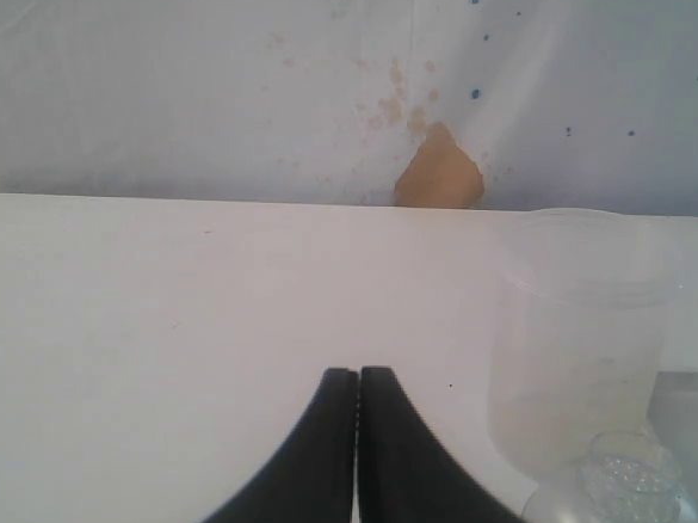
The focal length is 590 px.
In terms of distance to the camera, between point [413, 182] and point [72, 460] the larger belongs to point [413, 182].
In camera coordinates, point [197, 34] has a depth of 67.5 cm.
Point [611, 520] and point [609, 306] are 9.6 cm apart.
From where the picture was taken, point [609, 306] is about 28.8 cm away.
